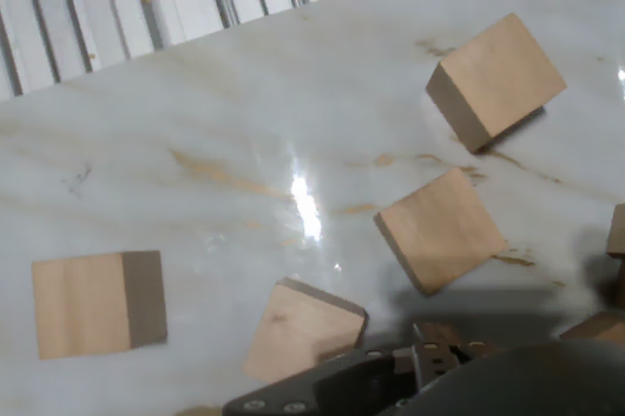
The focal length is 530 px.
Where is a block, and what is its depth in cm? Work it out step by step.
Pixel: (100, 290)
Opposite edges: (95, 256), (104, 352)
Size in pixels = sqrt((104 - 95)^2 + (352 - 256)^2) = 96 px
Actual size ≈ 4.9 cm
Distance from the camera = focal length * actual size / size in pixels = 530 * 4.9 / 96 = 27.1 cm
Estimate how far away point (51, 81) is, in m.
0.333
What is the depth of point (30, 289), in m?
0.322
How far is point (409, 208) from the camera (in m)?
0.278
